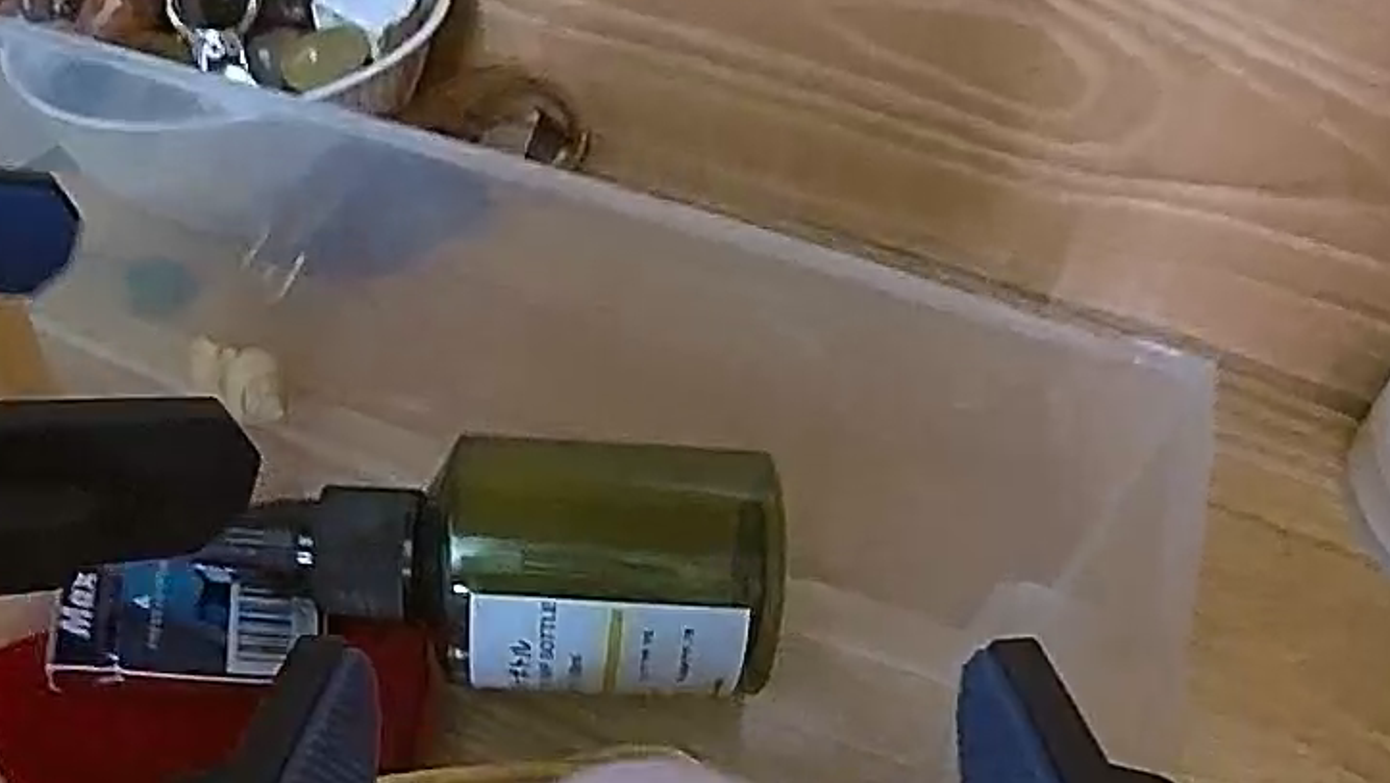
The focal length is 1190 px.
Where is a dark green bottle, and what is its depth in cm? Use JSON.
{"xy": [556, 566], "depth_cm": 17.3}
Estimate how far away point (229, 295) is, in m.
0.243
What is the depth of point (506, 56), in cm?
30.8
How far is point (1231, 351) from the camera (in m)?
0.279
